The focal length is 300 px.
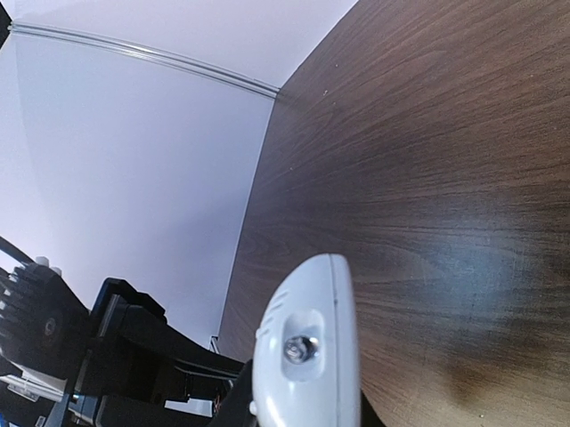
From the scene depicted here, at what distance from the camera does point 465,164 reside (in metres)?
0.176

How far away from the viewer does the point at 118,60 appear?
2.346 feet

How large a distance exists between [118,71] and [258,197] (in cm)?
57.0

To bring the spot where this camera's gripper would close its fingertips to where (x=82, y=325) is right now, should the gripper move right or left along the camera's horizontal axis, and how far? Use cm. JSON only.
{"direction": "left", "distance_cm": 11.4}

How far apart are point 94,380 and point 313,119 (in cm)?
45.1

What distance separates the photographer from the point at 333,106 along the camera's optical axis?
40.9cm

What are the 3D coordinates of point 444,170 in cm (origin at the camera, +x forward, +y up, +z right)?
(19.3, 2.9, 11.0)

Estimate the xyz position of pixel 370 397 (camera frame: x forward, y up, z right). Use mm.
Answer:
(194, -141, 61)

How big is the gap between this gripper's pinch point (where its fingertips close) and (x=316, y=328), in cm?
5.5

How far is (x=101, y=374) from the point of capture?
115 millimetres

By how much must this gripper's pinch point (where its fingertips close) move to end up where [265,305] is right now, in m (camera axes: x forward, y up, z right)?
(0.359, -0.090, -0.038)

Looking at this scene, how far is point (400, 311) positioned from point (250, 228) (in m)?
0.502

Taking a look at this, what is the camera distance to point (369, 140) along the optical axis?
0.300 metres

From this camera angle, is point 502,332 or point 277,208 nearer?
point 502,332

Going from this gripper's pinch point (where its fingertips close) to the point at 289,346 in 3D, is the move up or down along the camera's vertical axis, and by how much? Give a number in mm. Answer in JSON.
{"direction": "up", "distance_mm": 31}

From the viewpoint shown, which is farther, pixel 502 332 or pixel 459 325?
pixel 459 325

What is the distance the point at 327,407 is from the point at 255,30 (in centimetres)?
74.1

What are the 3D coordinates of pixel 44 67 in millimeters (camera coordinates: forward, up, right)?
(625, 436, -738)

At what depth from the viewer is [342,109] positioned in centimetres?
37.9

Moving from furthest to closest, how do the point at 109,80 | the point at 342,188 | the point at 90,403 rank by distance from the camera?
the point at 109,80 → the point at 342,188 → the point at 90,403

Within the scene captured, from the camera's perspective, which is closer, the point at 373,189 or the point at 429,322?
the point at 429,322

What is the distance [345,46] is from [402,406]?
0.475 metres

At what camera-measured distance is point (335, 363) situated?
1.76 inches

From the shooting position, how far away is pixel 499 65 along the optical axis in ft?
0.511

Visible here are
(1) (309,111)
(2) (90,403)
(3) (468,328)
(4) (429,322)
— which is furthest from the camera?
(1) (309,111)

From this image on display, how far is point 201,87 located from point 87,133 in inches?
13.89

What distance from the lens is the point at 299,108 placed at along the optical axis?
564 mm
